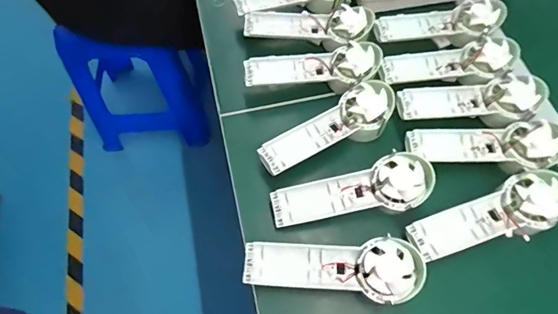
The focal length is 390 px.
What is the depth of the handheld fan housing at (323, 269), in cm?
38.8
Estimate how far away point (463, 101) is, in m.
0.468
